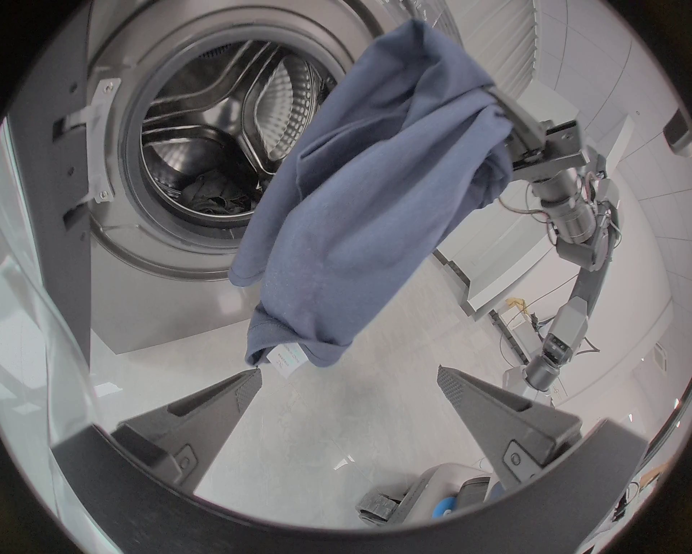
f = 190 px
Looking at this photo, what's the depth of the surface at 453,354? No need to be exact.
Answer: ~1.04 metres
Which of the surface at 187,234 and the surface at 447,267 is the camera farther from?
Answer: the surface at 447,267
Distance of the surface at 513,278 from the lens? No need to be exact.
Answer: ~1.34 metres
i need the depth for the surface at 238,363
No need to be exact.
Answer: ~0.43 metres
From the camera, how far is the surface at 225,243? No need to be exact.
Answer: ~0.27 metres
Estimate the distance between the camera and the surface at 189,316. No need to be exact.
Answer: ~0.33 metres
